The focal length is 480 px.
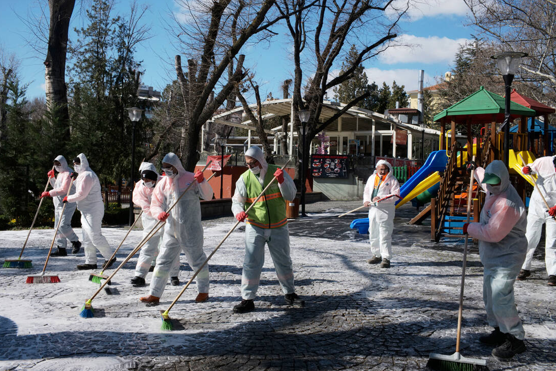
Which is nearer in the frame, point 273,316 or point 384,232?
point 273,316

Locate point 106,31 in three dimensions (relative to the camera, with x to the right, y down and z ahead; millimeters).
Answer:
(-7087, -6343, 19633)

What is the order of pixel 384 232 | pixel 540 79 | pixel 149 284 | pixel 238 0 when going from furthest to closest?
1. pixel 540 79
2. pixel 238 0
3. pixel 384 232
4. pixel 149 284

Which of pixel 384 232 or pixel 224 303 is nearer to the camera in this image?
pixel 224 303

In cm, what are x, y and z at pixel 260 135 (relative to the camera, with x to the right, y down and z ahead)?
(-68, -195, 1842)

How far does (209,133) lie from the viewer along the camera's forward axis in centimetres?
3126

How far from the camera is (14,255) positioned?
8.38m

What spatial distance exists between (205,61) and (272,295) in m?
9.63

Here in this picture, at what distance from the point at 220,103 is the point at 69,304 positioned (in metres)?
9.45

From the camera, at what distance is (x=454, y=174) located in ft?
35.6

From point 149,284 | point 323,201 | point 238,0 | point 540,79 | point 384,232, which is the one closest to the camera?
point 149,284

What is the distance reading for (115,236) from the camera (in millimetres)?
10707

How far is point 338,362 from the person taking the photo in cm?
377

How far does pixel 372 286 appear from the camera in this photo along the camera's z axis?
627cm

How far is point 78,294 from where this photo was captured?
5.65 meters

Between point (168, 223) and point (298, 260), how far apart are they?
320 centimetres

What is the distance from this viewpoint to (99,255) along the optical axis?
857 centimetres

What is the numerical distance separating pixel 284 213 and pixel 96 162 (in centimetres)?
1227

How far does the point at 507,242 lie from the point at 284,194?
2.29 meters

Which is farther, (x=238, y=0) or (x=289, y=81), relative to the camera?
(x=289, y=81)

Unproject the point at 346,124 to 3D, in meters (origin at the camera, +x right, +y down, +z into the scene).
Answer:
(4.29, -3.82, 29.80)

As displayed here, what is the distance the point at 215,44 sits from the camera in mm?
13350

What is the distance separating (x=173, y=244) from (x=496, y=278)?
132 inches
